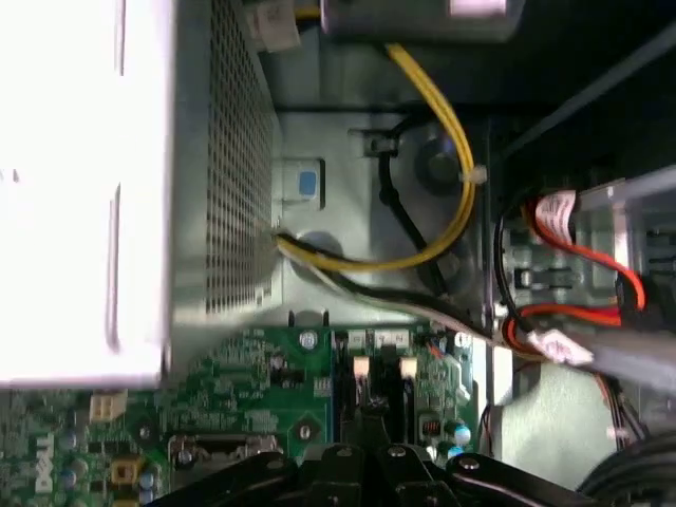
Give me the depth of the point at (252,96). Roughly is fine.
13 cm

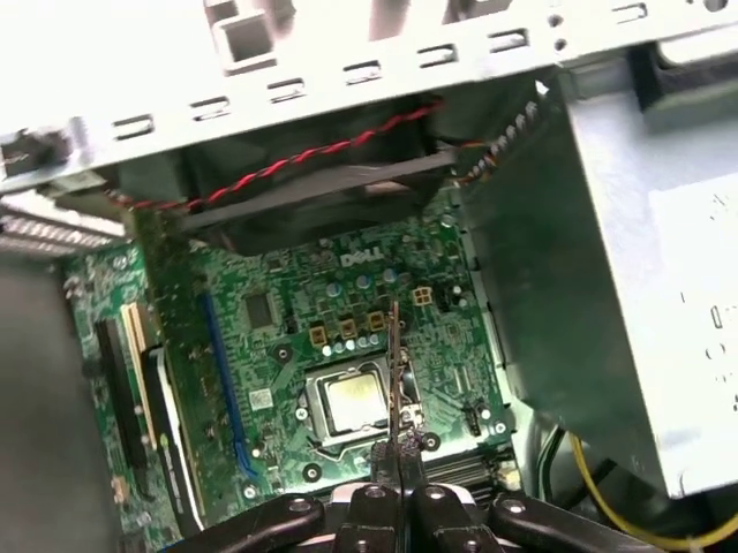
Give me the depth of the point at (279,165). Roughly is fine.
14 cm

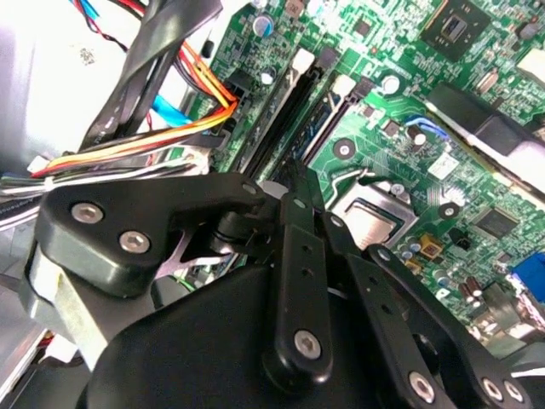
Give me the depth of the point at (57,314). Roughly is fine.
8 cm

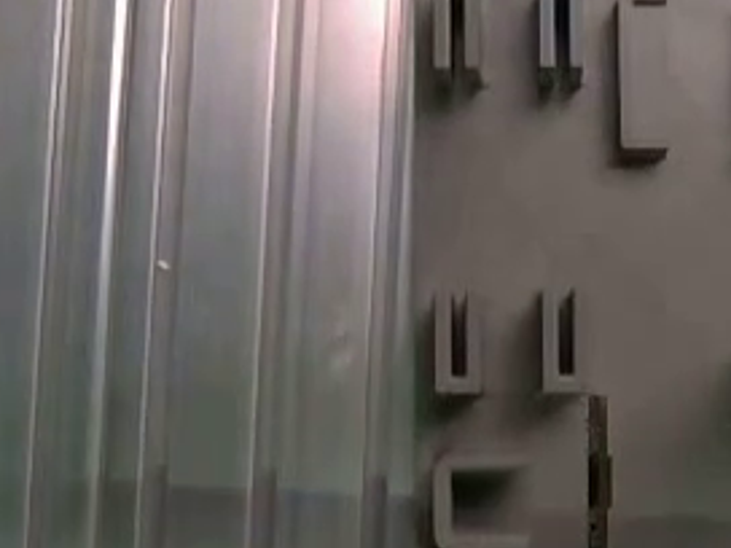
Give me the depth of the point at (30,471). Roughly is fine.
40 cm

